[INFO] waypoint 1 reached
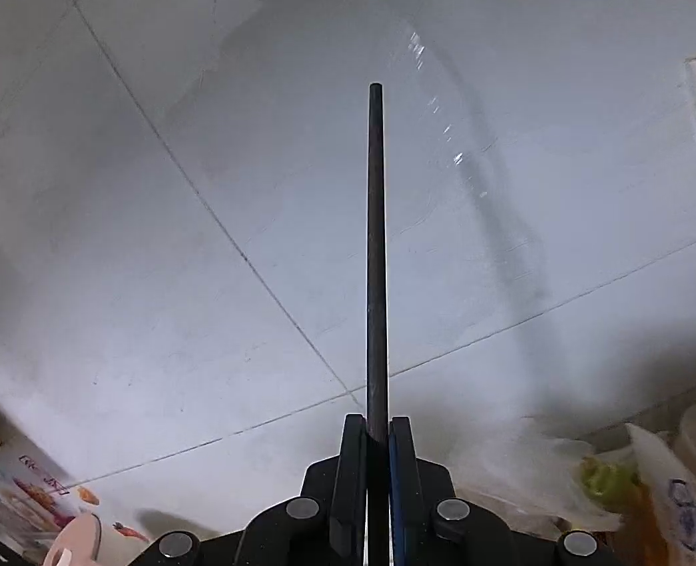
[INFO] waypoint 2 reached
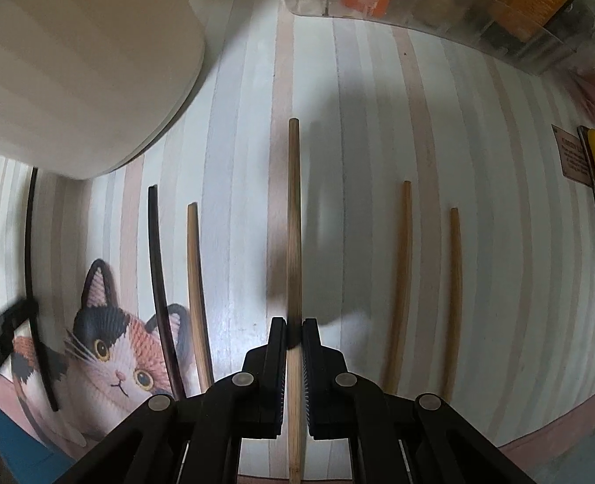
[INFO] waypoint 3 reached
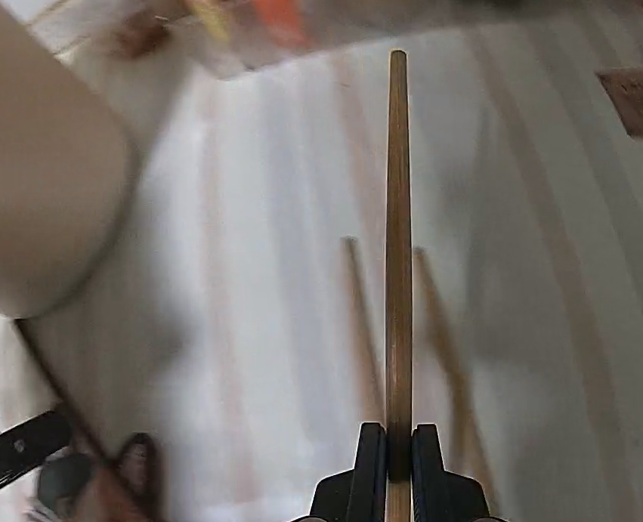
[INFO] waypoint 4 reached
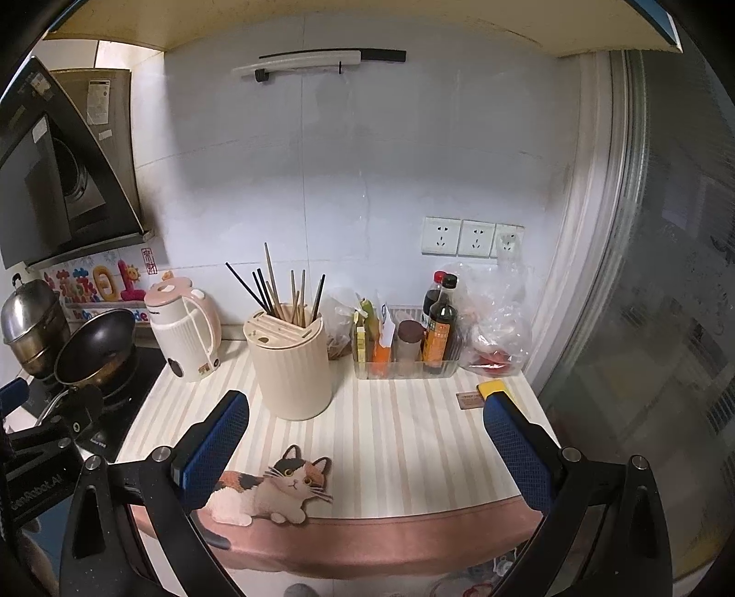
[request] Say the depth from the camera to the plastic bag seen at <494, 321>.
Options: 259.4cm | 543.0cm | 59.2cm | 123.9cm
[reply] 59.2cm
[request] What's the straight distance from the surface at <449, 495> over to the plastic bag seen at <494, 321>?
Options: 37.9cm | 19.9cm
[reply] 37.9cm
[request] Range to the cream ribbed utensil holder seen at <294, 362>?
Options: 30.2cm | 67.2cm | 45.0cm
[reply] 45.0cm
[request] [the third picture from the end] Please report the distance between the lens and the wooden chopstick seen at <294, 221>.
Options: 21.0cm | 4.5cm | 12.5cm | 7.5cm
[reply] 12.5cm
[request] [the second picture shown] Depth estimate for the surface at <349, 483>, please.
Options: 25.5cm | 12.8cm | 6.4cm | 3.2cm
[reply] 12.8cm
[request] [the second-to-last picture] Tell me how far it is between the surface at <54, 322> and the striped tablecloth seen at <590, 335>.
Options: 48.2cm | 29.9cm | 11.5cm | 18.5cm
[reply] 29.9cm
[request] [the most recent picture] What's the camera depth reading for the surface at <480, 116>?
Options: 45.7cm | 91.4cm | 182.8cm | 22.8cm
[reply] 45.7cm
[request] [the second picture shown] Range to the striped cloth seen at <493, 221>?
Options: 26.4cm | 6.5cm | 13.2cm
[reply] 13.2cm
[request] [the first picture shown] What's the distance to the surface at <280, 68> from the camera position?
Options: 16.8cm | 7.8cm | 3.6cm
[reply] 16.8cm
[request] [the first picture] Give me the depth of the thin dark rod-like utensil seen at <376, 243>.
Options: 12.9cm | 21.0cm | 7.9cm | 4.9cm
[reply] 12.9cm
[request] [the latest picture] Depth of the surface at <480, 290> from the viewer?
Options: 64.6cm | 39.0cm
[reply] 64.6cm
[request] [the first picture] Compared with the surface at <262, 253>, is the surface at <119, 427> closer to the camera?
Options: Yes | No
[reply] No
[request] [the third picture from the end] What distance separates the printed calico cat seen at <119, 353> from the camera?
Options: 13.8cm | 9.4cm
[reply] 13.8cm
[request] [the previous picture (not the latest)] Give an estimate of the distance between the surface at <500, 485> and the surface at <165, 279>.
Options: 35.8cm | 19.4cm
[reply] 19.4cm
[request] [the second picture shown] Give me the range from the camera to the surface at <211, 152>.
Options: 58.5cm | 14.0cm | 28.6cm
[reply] 14.0cm
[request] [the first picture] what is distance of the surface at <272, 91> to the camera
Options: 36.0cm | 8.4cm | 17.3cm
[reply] 17.3cm
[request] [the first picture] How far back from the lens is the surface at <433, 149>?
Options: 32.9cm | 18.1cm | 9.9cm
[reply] 18.1cm
